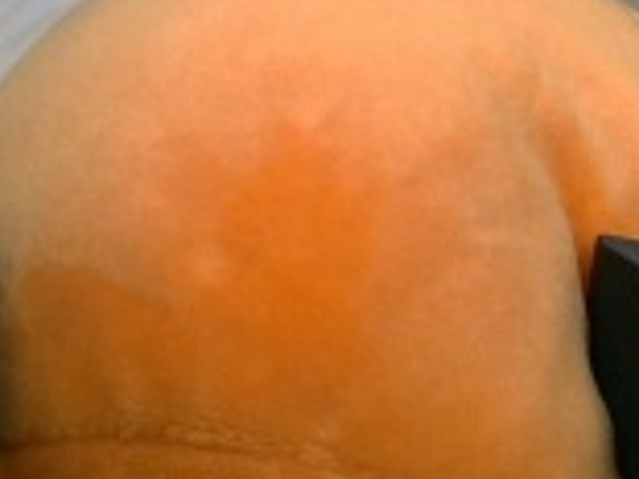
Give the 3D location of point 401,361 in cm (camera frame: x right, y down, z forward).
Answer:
(0.7, 1.1, 8.6)

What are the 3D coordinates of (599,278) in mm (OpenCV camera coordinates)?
(29, 4, 99)

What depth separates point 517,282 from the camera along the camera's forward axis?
0.090 m

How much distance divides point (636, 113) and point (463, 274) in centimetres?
3.4

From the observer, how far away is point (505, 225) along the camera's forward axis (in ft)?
0.299

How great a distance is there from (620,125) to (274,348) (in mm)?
49

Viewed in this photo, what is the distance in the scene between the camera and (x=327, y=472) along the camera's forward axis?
83 mm

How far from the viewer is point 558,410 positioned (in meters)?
0.089

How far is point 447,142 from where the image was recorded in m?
0.091

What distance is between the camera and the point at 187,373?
3.32 inches

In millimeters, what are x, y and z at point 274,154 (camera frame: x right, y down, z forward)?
(-5, -8, 88)

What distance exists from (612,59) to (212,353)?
0.060 meters

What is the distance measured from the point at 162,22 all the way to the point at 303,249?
0.096 ft

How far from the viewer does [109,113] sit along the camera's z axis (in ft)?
0.298

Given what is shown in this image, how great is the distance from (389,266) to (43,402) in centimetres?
3.7

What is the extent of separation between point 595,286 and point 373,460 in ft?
0.107

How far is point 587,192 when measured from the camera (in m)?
0.101

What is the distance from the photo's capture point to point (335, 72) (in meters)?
0.092
